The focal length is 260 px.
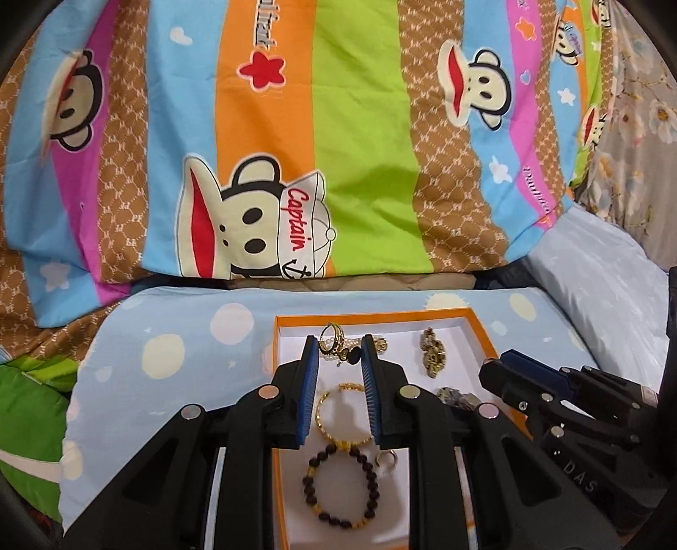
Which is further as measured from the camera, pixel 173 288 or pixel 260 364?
pixel 173 288

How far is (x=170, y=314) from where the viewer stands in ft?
0.796

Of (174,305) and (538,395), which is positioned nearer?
(538,395)

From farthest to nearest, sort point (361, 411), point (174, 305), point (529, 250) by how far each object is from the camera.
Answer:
point (529, 250) → point (174, 305) → point (361, 411)

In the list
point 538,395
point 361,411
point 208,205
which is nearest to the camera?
point 538,395

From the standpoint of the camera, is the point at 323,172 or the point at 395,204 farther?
the point at 395,204

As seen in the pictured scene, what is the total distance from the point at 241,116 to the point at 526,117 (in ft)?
1.982

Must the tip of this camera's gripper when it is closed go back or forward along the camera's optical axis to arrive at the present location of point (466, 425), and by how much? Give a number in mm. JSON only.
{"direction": "back", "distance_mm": 66}

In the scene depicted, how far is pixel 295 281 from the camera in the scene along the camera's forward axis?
0.336 metres

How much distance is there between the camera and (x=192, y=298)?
0.262m

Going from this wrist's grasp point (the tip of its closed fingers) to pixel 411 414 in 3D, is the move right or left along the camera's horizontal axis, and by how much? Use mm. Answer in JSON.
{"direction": "right", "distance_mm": 23}

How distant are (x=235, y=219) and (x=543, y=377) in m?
0.328

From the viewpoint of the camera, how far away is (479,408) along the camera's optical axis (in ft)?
0.210

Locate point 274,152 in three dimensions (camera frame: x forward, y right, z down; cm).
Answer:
(30.0, -8.1, -15.7)

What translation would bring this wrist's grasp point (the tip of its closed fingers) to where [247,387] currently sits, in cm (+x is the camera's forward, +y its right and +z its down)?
(6.9, -7.8, 6.2)

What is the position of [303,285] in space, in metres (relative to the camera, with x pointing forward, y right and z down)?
(0.339, -0.046, 0.013)

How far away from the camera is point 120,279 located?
0.292 metres

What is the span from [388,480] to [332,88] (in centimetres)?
45.3

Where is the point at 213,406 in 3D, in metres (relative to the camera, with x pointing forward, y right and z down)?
(0.181, -0.105, 0.111)

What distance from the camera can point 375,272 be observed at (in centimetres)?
35.9

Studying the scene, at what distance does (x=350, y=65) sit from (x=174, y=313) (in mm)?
411

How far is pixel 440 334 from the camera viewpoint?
262mm

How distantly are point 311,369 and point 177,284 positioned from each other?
1.038 ft

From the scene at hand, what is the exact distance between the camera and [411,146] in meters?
0.342

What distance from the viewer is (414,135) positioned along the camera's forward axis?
0.343 meters

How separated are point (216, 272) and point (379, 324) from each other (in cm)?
21.8

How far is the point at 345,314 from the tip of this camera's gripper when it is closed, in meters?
0.133
